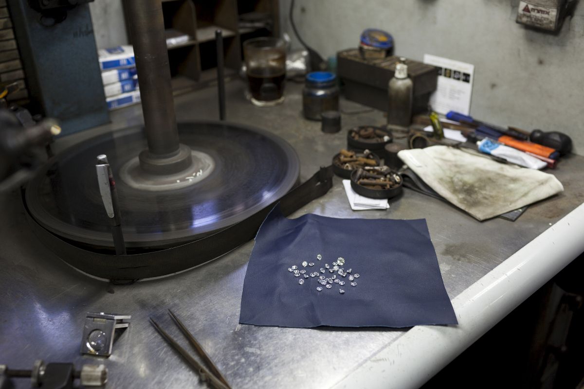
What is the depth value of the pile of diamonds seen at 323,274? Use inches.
33 inches from the camera.
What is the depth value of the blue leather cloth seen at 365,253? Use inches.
34 inches from the camera.
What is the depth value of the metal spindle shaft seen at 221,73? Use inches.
42 inches from the camera.
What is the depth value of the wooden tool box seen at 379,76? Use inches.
45 inches from the camera.
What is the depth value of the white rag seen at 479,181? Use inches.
38 inches from the camera.
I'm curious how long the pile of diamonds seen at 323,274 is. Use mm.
It measures roughly 73 millimetres.
